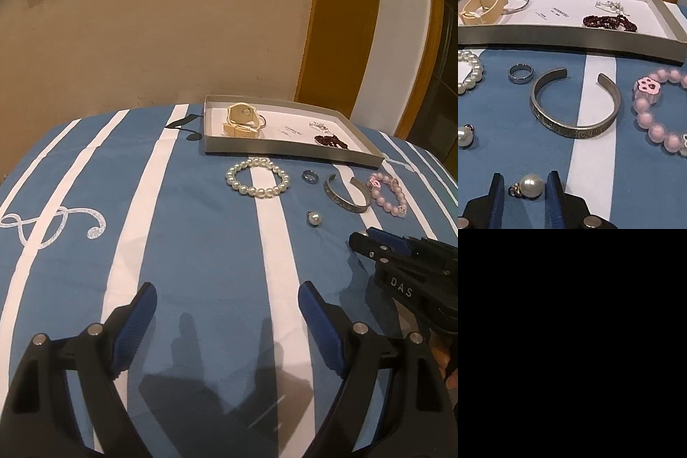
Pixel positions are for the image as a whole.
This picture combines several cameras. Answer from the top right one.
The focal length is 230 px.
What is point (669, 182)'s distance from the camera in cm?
13.5

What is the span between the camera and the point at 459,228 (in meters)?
0.07

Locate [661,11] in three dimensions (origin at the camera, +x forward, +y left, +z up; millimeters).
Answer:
(283, -131, 142)

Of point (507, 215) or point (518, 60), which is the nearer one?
point (507, 215)

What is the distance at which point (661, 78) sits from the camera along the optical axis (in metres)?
0.19

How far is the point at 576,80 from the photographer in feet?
0.63

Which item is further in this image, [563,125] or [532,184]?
[563,125]

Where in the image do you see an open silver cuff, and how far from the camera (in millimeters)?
(576,104), 174 millimeters

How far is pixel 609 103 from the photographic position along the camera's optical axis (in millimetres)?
177

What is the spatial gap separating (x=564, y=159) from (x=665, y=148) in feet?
0.24

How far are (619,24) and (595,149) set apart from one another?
0.17m

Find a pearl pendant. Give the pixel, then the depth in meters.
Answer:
(531, 186), 0.118 meters

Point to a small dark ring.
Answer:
[522,74]

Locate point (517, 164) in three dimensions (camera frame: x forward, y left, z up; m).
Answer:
(0.136, 0.034, -0.031)

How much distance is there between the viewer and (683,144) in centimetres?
14.6

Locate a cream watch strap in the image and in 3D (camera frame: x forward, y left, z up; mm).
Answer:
[484,5], at (280, 118, 158)

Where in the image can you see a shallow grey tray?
(549, 41)

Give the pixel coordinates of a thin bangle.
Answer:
[517,3]

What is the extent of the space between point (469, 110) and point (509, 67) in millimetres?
58

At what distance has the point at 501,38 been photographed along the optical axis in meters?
0.21

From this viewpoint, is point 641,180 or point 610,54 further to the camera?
point 610,54

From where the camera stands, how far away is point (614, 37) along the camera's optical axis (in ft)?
0.67

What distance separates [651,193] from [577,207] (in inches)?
2.44
